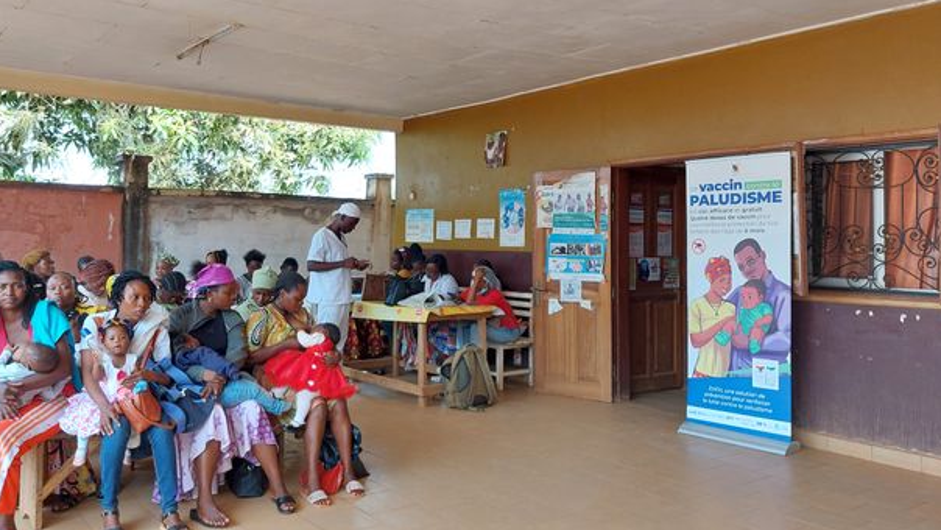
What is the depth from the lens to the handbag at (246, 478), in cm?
389.6
